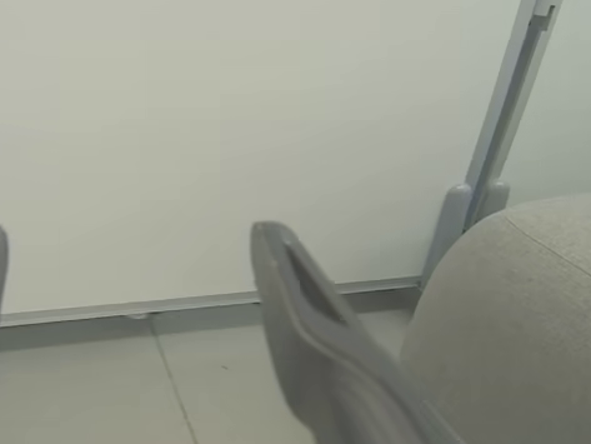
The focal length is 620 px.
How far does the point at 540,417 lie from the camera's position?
0.60m

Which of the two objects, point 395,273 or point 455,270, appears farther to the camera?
point 395,273

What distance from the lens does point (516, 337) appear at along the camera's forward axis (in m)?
0.62

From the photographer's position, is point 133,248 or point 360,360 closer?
point 360,360

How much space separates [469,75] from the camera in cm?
90.6

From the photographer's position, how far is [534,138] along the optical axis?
1027 millimetres

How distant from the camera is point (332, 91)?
0.81 m

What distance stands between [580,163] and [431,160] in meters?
0.29

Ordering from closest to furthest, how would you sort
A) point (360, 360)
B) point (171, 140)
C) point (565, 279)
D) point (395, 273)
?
point (360, 360) < point (565, 279) < point (171, 140) < point (395, 273)

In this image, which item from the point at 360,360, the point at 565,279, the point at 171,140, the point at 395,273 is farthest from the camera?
the point at 395,273

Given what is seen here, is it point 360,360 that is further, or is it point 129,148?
point 129,148

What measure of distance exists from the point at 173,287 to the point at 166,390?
135mm

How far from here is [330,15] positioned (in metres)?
0.76

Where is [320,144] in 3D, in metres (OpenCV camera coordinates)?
(0.031, -0.102, 0.846)

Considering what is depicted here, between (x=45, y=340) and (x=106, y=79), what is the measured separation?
39.9 centimetres

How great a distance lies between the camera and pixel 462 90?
914 mm

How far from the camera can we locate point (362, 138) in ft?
2.87

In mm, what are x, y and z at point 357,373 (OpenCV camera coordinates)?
(7, 17, 77)

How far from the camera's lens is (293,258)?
0.319 ft

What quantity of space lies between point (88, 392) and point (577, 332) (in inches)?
21.20

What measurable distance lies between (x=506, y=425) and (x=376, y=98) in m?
0.41

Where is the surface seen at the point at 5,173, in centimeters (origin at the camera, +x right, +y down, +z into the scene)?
(-32.7, -5.2, 65.4)

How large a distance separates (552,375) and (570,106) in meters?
0.56
